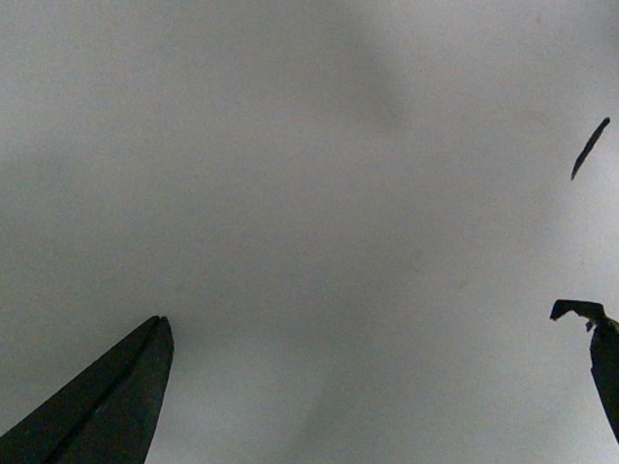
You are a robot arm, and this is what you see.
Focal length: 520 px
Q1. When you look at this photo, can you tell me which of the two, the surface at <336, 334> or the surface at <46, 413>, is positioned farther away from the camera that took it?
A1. surface at <336, 334>

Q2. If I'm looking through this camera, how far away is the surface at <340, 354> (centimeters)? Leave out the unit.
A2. 11.9

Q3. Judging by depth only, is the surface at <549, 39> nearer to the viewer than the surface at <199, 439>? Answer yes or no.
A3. No

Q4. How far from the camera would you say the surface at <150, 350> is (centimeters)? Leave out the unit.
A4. 9.1

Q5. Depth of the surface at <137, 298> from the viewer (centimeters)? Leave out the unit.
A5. 9.8

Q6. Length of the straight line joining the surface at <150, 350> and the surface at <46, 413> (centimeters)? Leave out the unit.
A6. 2.0

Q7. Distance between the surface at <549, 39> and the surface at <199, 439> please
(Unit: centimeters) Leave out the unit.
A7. 12.8

